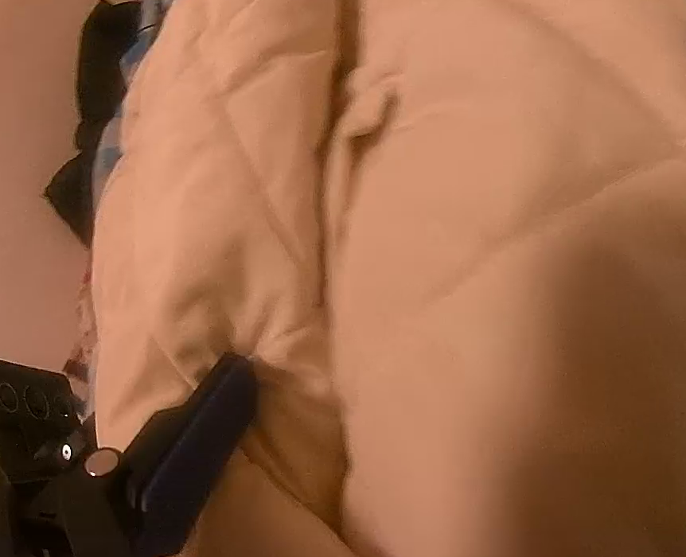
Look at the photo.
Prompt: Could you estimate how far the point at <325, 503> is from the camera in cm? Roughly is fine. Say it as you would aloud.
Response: ten centimetres

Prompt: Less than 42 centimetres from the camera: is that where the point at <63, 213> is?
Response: no

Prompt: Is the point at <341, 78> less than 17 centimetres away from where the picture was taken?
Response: yes

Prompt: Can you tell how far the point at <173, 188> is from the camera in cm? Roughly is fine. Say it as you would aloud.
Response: twelve centimetres

